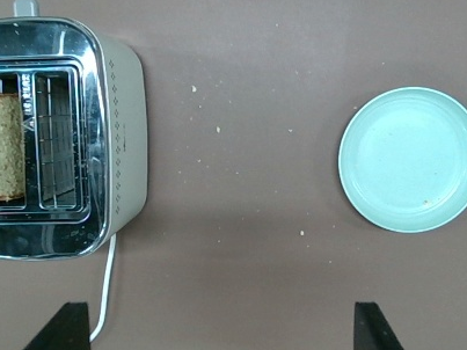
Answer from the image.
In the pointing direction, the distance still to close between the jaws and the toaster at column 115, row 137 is 316 mm.
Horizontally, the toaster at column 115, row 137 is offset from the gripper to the left.
